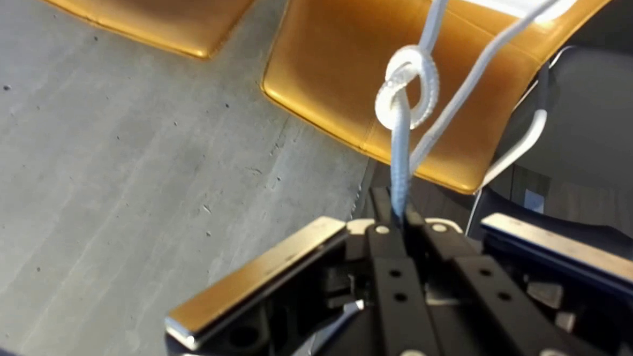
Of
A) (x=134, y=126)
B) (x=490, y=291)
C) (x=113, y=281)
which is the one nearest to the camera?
(x=490, y=291)

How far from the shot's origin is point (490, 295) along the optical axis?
0.088 meters

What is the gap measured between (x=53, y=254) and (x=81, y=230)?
0.042 m

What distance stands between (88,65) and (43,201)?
22.5cm

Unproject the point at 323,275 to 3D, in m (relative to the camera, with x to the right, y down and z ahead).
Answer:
(0.002, 0.029, 0.119)

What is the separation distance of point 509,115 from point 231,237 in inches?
17.76

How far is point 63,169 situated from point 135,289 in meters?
0.198

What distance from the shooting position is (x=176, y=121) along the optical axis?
2.011ft

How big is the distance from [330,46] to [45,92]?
1.396 ft

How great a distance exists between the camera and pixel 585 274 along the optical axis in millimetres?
104

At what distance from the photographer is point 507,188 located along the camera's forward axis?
4.958 ft

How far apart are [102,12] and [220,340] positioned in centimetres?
56.5

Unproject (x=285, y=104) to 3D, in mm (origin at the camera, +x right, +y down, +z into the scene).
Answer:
(-43, -102, 543)

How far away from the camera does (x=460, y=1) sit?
59.4 cm

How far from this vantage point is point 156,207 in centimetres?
55.8

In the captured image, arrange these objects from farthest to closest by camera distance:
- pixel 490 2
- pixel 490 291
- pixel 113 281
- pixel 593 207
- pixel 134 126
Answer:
pixel 593 207 > pixel 134 126 > pixel 113 281 > pixel 490 2 > pixel 490 291

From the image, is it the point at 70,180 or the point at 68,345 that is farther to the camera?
the point at 70,180

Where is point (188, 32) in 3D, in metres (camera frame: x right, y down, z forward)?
(-0.165, -0.188, 0.508)

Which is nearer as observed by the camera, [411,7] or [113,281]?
[113,281]

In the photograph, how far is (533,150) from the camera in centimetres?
120.2

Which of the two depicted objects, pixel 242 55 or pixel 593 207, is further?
pixel 593 207

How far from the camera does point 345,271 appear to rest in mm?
127

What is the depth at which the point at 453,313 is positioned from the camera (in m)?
0.094
